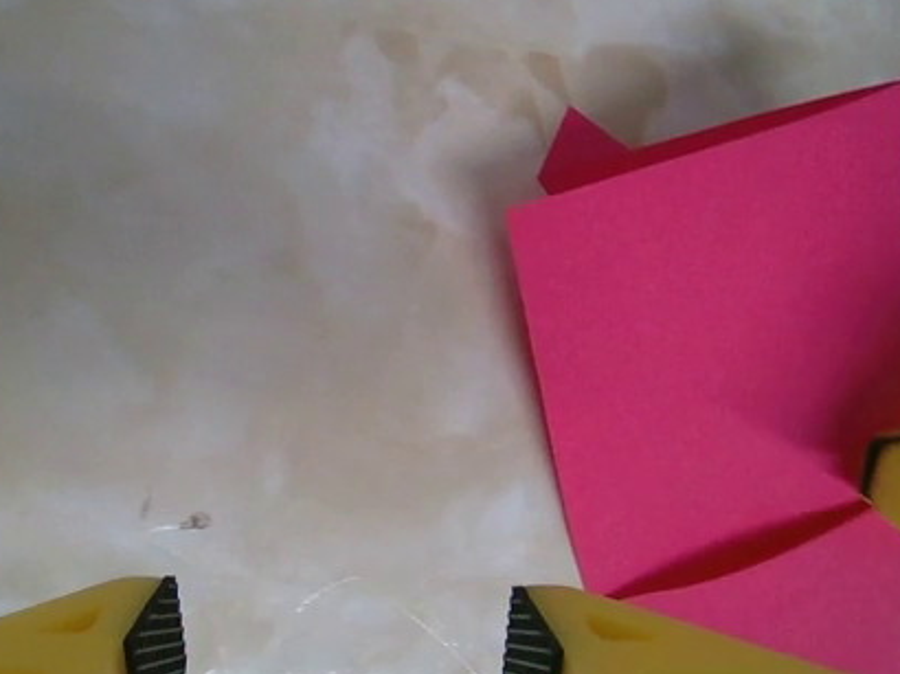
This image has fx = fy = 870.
Exercise: find the lateral displacement from the fingertips to the paper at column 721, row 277. Answer: Best guess: 3.1 inches right.
How far forward must the end effector still travel before its fingertips draw level with the paper? Answer: 3.9 inches.
